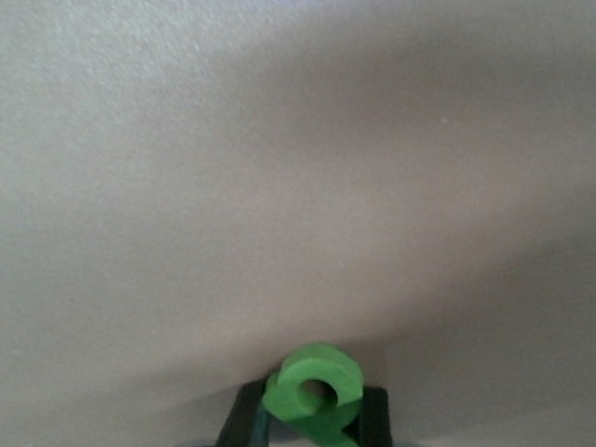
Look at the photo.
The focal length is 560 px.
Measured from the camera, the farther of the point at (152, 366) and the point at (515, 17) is the point at (152, 366).
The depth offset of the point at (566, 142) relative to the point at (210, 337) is -28 millimetres.
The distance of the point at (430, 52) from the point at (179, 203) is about 73 millimetres.
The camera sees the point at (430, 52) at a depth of 127 millimetres.
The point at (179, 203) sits 146 millimetres from the camera.
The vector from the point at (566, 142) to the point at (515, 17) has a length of 32 millimetres.
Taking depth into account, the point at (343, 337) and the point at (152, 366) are 55 millimetres apart.
